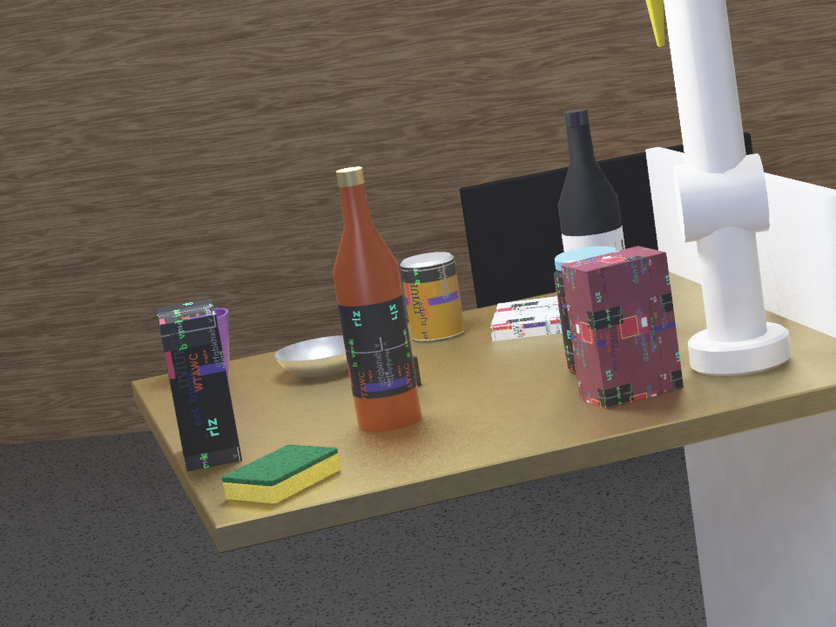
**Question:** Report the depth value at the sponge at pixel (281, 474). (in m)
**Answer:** 2.1

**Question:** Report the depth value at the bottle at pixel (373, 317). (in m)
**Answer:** 2.2

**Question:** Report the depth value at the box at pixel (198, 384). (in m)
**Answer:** 2.2

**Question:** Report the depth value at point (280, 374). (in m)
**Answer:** 2.6

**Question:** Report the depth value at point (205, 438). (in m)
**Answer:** 2.2

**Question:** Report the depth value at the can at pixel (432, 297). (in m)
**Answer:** 2.6

